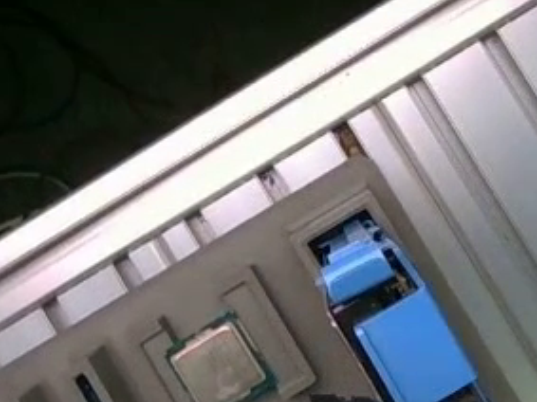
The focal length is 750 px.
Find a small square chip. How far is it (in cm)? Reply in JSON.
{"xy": [222, 370], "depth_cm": 32.7}
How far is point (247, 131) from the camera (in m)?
0.350
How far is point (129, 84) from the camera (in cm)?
119.6
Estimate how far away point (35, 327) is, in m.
0.351
